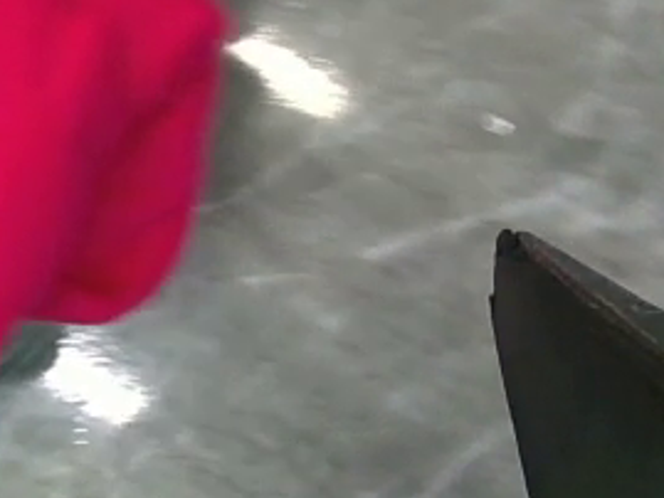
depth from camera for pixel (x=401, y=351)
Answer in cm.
35.5 cm

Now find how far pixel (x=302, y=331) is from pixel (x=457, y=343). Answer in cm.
5.6 cm

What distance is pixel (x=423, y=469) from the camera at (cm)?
36.0 cm

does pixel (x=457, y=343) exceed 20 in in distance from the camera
no

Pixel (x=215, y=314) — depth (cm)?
35.2 cm

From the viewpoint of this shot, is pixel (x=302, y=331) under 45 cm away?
yes

